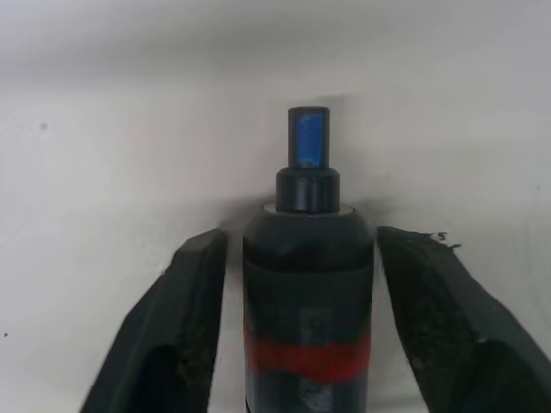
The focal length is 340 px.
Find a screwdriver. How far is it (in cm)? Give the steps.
Location: (307, 284)
Endpoints: (243, 259), (373, 259)
Size in the image = 373 - 243 = 130 px
Real size ≈ 3.4 cm
Depth = focal length * real size / size in the image = 340 * 3.4 / 130 = 8.9 cm
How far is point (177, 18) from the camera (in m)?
0.096
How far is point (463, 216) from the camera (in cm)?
10.6
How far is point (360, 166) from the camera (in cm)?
10.2
